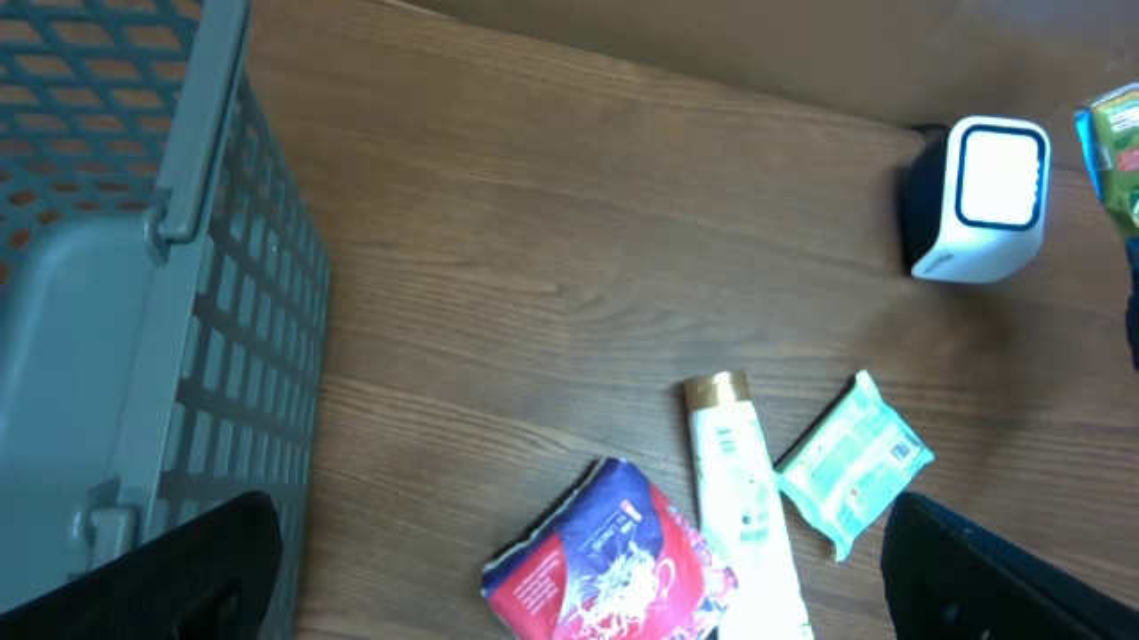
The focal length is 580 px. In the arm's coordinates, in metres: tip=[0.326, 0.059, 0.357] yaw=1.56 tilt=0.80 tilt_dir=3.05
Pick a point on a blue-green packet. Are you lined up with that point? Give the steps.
Blue-green packet: at (860, 456)
Spot straight below the gripper: (527, 523)
Gap right in the image ≈ 0.258 m
Gap up in the image ≈ 0.054 m
Image right, in the arm's axes = (cos(yaw), sin(yaw)) = (cos(1.56), sin(1.56)) = (0.011, 1.000)
Image up, in the arm's axes = (-sin(yaw), cos(yaw)) = (-1.000, 0.011)
Move = gap right × image right + gap up × image up = 0.258 × (0.011, 1.000) + 0.054 × (-1.000, 0.011) = (-0.051, 0.259) m
Goal = tip + move = (0.326, 0.059) + (-0.051, 0.259) = (0.275, 0.318) m
Length of the move = √((-0.051)² + 0.259²) = 0.264 m
Lined up (within 0.02 m)? 0.264 ≥ 0.02, so no
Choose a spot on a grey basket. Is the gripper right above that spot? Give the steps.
Grey basket: at (164, 258)
Spot straight below the gripper: (527, 523)
Gap right in the image ≈ -0.139 m
Gap up in the image ≈ 0.089 m
Image right, in the arm's axes = (cos(yaw), sin(yaw)) = (cos(1.56), sin(1.56)) = (0.011, 1.000)
Image up, in the arm's axes = (-sin(yaw), cos(yaw)) = (-1.000, 0.011)
Move = gap right × image right + gap up × image up = -0.139 × (0.011, 1.000) + 0.089 × (-1.000, 0.011) = (-0.091, -0.138) m
Goal = tip + move = (0.326, 0.059) + (-0.091, -0.138) = (0.235, -0.079) m
Length of the move = √((-0.091)² + (-0.138)²) = 0.165 m
Lined up (within 0.02 m)? 0.165 ≥ 0.02, so no
